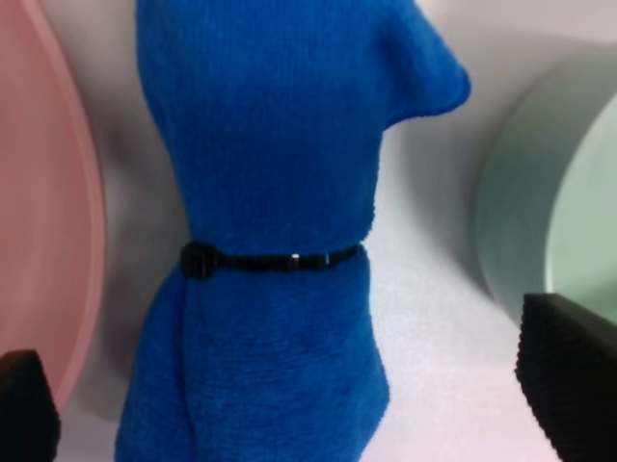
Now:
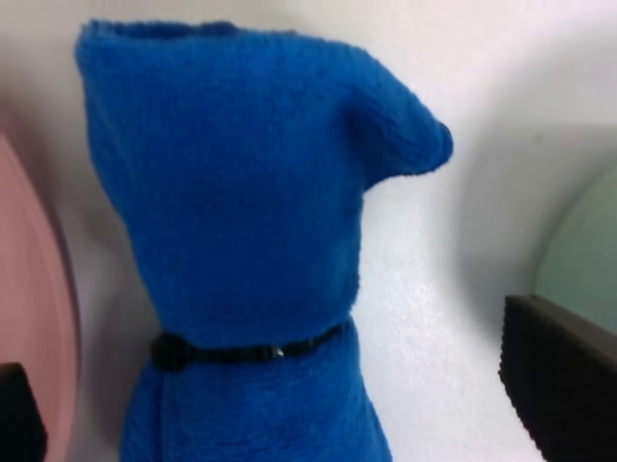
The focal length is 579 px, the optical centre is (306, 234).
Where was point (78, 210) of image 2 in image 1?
[100, 129]
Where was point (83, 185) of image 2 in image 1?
[107, 103]
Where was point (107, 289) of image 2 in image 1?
[126, 213]
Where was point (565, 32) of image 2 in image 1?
out of view
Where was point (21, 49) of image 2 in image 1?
out of view
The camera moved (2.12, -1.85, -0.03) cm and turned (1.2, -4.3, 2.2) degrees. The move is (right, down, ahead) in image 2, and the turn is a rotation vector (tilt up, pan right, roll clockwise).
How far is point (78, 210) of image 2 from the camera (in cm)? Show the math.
Match in image 1: (100, 129)
Lens distortion: small
Corrected for the turn = (100, 129) rotated by (-1.2, 4.3, -2.2) degrees = (145, 151)
Disparity in x = 145 - 78 = 67 px
Pixels from centre = 145 - 306 = -161 px
Depth = (focal length * move right - pixels from centre * move ahead) / disparity = (579 * 2.12 - (-161) * (-0.03)) / 67 = (1227.48 - 4.83) / 67 = 1222.65 / 67 = 18.2 cm
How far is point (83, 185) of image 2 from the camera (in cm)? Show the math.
Match in image 1: (107, 103)
Lens distortion: small
Corrected for the turn = (107, 103) rotated by (-1.2, 4.3, -2.2) degrees = (151, 125)
Disparity in x = 151 - 83 = 68 px
Pixels from centre = 151 - 306 = -155 px
Depth = (focal length * move right - pixels from centre * move ahead) / disparity = (579 * 2.12 - (-155) * (-0.03)) / 68 = (1227.48 - 4.65) / 68 = 1222.83 / 68 = 18.0 cm
